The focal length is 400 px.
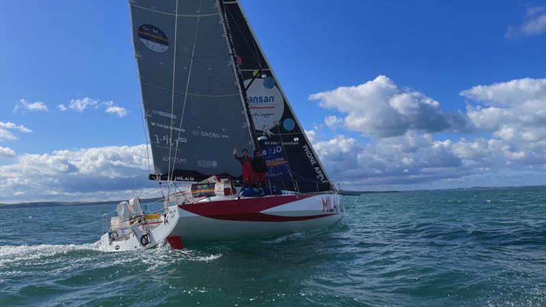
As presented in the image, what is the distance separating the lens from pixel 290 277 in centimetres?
710

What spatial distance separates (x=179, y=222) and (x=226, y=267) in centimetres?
168

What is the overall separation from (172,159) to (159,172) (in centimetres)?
52

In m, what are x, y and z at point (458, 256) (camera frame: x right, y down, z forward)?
(4.07, 2.25, 8.73)

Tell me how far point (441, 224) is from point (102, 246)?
11.9 metres

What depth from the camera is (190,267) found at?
7914mm

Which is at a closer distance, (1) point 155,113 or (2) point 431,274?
(2) point 431,274

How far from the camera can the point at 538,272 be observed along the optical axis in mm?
6996

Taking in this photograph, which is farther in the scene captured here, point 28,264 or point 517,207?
point 517,207

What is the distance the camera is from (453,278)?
678cm

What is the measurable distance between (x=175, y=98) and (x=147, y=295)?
6.83 meters

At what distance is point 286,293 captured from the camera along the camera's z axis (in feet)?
20.0

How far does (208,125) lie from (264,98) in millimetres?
4140

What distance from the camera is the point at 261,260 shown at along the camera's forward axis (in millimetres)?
8625

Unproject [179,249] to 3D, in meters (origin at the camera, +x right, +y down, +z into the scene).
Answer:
(-2.27, 2.32, 9.65)

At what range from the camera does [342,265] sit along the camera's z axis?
8266 mm

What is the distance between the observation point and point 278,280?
22.7ft

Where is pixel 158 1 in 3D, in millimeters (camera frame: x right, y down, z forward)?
(-3399, -4536, 11867)

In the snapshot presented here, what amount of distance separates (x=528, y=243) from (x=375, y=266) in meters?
4.77

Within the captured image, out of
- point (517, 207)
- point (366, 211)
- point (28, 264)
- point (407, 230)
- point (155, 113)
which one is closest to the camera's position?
point (28, 264)

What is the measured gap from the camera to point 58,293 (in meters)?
6.70

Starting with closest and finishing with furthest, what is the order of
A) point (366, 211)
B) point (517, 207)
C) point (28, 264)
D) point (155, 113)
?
point (28, 264)
point (155, 113)
point (517, 207)
point (366, 211)

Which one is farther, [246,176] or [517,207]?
[517,207]
